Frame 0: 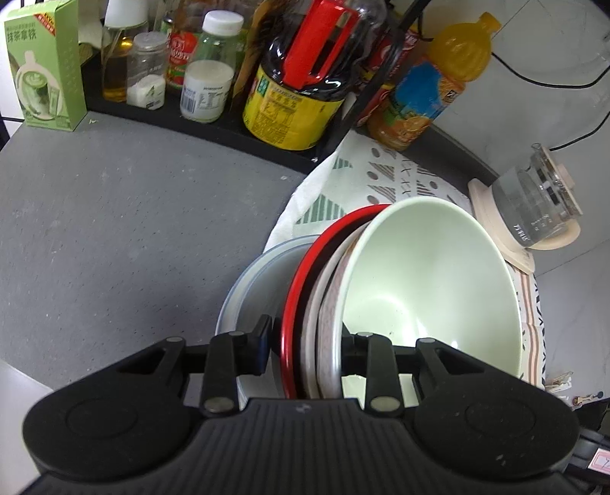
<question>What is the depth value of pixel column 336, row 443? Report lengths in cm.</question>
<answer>4.8cm</answer>
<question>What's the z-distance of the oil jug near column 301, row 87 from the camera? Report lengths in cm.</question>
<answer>23.1cm</answer>
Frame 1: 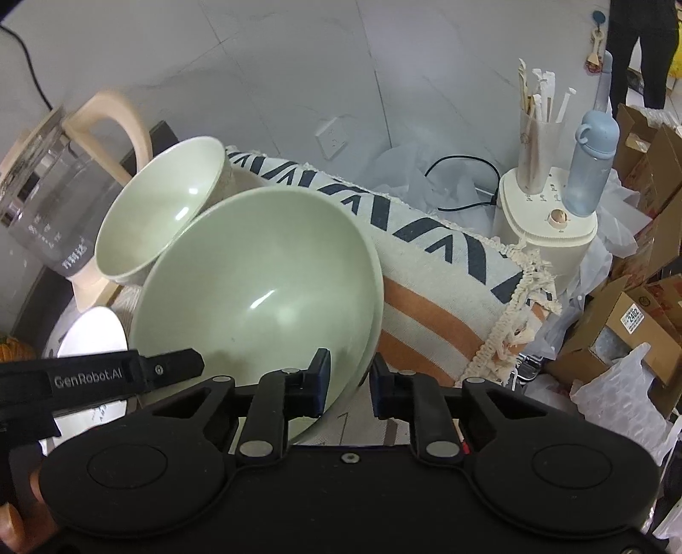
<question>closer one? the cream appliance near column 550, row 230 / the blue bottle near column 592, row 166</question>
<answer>the blue bottle</answer>
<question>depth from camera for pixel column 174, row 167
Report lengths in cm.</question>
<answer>26.7cm</answer>
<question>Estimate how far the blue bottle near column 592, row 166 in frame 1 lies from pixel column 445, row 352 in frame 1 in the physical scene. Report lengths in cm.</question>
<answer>42.9cm</answer>
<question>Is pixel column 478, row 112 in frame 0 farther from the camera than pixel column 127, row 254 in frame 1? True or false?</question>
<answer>true</answer>
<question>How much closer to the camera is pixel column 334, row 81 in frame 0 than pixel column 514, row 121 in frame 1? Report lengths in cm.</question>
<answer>38.0cm</answer>
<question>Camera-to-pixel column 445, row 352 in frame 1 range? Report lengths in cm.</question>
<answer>18.7cm</answer>
